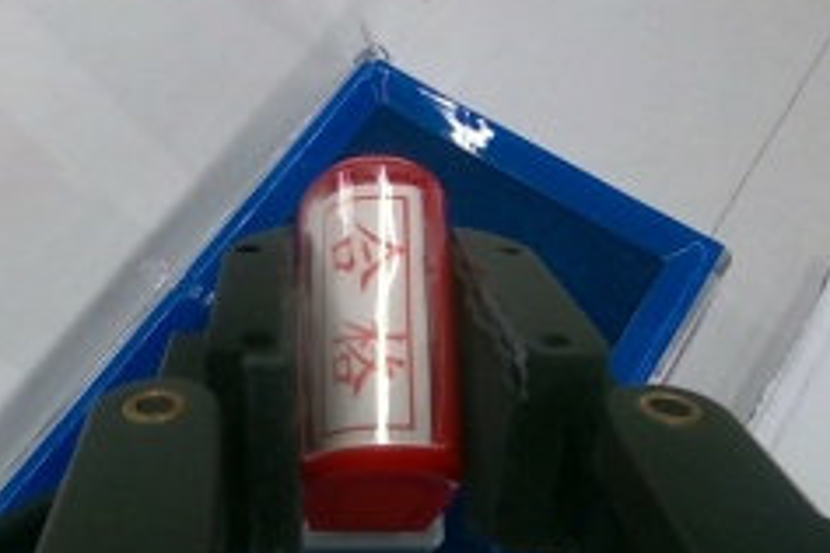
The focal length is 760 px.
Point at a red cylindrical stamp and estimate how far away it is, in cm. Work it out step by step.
Location: (376, 351)
Edges: (372, 158), (383, 529)
Apparent span = √((383 - 372)² + (529 - 158)²) = 371 px
True span ≈ 5.0 cm
Distance = focal length × true span / apparent span = 760 × 5.0 / 371 = 10.2 cm
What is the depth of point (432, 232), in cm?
10.1
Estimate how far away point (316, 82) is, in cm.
17.9
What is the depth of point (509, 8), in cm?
18.7
